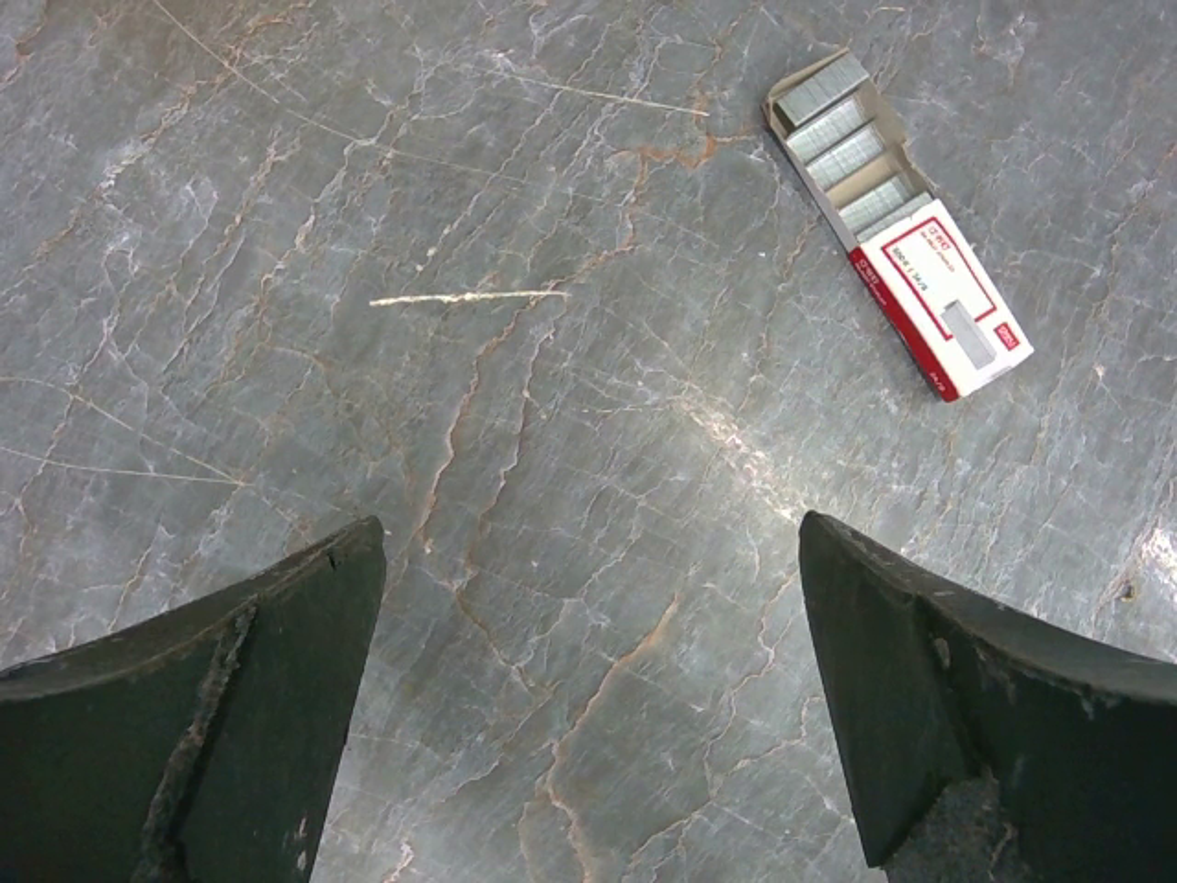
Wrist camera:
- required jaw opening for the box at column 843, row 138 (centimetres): 4.2
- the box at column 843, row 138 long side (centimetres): 13.7
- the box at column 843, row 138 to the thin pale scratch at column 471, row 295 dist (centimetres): 15.7
